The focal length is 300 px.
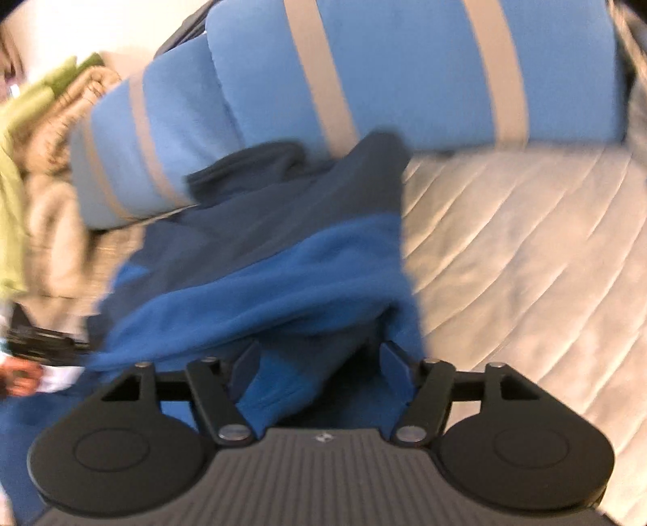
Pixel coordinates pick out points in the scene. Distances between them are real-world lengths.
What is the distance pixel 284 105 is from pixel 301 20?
0.126m

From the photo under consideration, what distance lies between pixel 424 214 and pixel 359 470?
0.293 m

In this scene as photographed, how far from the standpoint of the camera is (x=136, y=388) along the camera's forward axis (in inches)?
2.91

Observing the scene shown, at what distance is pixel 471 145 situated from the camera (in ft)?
1.031

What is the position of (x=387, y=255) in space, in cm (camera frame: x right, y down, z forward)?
(5.0, -1.5, 23.3)

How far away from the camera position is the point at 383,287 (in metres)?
0.193

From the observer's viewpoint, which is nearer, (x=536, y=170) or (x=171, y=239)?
(x=536, y=170)

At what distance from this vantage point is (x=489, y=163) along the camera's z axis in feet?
0.942

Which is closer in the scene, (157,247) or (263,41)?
(263,41)

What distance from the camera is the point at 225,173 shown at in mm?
420

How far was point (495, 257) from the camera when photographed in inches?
9.22

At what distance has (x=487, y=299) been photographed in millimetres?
219

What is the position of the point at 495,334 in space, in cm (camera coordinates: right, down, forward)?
(12.9, 4.5, 19.6)

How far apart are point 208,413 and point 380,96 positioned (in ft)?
1.198

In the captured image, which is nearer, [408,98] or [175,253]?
[408,98]

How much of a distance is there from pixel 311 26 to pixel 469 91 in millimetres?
206

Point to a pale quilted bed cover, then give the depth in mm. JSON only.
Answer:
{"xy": [526, 243], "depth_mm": 221}

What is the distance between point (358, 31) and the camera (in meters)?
0.268
